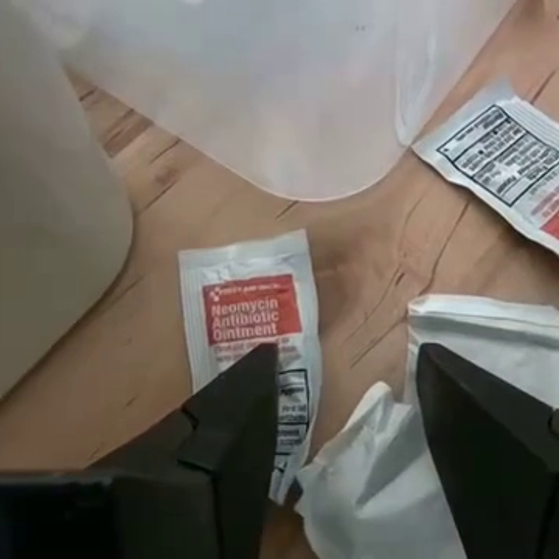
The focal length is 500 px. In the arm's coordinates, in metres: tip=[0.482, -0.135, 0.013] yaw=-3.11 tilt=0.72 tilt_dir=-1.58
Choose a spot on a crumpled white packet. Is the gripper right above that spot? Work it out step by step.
Crumpled white packet: at (365, 468)
Spot straight below the gripper: (350, 371)
Offset right in the picture ≈ 0.001 m
Offset up in the picture ≈ -0.019 m
Picture right, in the arm's axes = (cos(yaw), sin(yaw)) = (cos(-3.11), sin(-3.11)) = (-1.000, -0.032)
Picture up, in the arm's axes = (-sin(yaw), cos(yaw)) = (0.032, -1.000)
Move = offset right × picture right + offset up × picture up = 0.001 × (-1.000, -0.032) + (-0.019) × (0.032, -1.000) = (-0.002, 0.019) m
New position = tip + move = (0.482, -0.135) + (-0.002, 0.019) = (0.480, -0.116) m
Length of the move = √((-0.002)² + 0.019²) = 0.019 m
Lined up (within 0.02 m)? 0.019 < 0.02, so yes
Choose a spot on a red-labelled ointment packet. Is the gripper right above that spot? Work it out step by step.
Red-labelled ointment packet: at (250, 317)
Spot straight below the gripper: (350, 371)
Offset right in the picture ≈ -0.023 m
Offset up in the picture ≈ 0.013 m
Picture right, in the arm's axes = (cos(yaw), sin(yaw)) = (cos(-3.11), sin(-3.11)) = (-1.000, -0.032)
Picture up, in the arm's axes = (-sin(yaw), cos(yaw)) = (0.032, -1.000)
Move = offset right × picture right + offset up × picture up = -0.023 × (-1.000, -0.032) + 0.013 × (0.032, -1.000) = (0.023, -0.012) m
New position = tip + move = (0.482, -0.135) + (0.023, -0.012) = (0.505, -0.147) m
Length of the move = √(0.023² + (-0.012)²) = 0.026 m
Lined up (within 0.02 m)? 0.026 ≥ 0.02, so no
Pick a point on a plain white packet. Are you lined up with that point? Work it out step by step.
Plain white packet: at (486, 333)
Spot straight below the gripper: (350, 371)
Offset right in the picture ≈ 0.029 m
Offset up in the picture ≈ 0.008 m
Picture right, in the arm's axes = (cos(yaw), sin(yaw)) = (cos(-3.11), sin(-3.11)) = (-1.000, -0.032)
Picture up, in the arm's axes = (-sin(yaw), cos(yaw)) = (0.032, -1.000)
Move = offset right × picture right + offset up × picture up = 0.029 × (-1.000, -0.032) + 0.008 × (0.032, -1.000) = (-0.029, -0.009) m
New position = tip + move = (0.482, -0.135) + (-0.029, -0.009) = (0.453, -0.144) m
Length of the move = √((-0.029)² + (-0.009)²) = 0.030 m
Lined up (within 0.02 m)? 0.030 ≥ 0.02, so no
